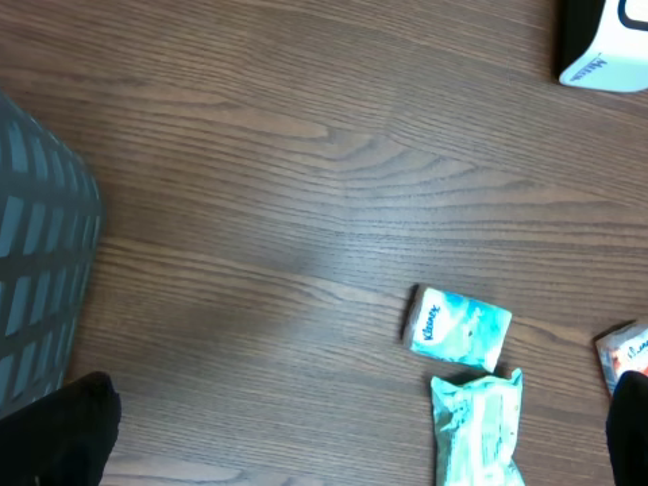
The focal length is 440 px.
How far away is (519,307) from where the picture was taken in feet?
1.241

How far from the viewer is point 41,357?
0.237 metres

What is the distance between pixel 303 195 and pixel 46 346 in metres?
0.201

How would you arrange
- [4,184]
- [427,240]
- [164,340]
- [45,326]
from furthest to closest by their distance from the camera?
1. [427,240]
2. [164,340]
3. [45,326]
4. [4,184]

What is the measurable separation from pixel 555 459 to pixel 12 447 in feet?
1.435

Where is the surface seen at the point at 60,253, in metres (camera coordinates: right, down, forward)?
(-0.140, 0.005, 0.235)

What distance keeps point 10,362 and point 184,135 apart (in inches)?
7.99

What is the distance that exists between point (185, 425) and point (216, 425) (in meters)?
0.024

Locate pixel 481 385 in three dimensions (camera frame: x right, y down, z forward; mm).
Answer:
(126, 114, 345)

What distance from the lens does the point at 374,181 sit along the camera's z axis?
1.192 feet

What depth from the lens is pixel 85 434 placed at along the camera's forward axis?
0.271ft

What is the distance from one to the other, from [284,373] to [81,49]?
296 mm

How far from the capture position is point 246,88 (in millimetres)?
351

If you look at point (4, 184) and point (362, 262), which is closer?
point (4, 184)

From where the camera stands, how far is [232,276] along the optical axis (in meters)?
0.350

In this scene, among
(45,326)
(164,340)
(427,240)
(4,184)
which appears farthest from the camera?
(427,240)

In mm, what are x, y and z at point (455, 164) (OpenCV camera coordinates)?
(113, -67, 372)

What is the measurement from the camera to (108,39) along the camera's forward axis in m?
0.339

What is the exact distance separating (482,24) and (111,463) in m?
0.470

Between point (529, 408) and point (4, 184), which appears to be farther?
point (529, 408)

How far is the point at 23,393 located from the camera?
223 mm

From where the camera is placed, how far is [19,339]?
205mm
